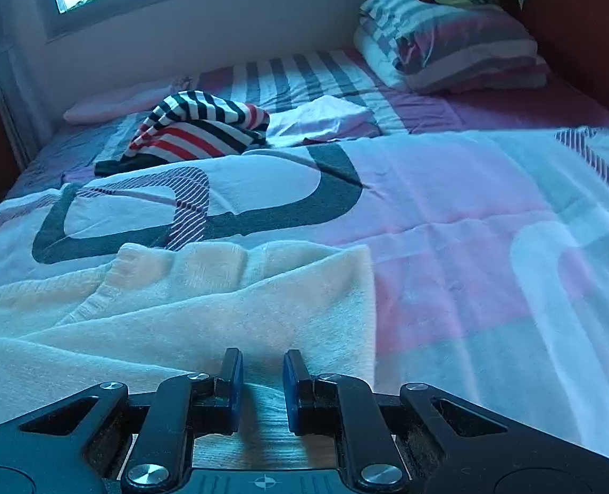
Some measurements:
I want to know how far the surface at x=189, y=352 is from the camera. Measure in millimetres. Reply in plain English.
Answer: From where the picture was taken, the surface at x=189, y=352 is about 173 millimetres away.
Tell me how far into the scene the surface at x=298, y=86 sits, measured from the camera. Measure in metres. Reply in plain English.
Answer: Measured from the camera, the surface at x=298, y=86 is 1.27 metres away.
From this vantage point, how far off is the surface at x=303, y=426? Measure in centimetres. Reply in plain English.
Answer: The surface at x=303, y=426 appears at a camera distance of 9 centimetres.
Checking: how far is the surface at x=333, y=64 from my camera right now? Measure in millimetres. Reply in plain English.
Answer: Seen from the camera, the surface at x=333, y=64 lies at a depth of 1428 millimetres.
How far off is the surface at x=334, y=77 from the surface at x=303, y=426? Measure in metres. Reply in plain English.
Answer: Taking depth into account, the surface at x=303, y=426 and the surface at x=334, y=77 are 1.37 metres apart.
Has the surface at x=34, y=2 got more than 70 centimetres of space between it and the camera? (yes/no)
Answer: yes
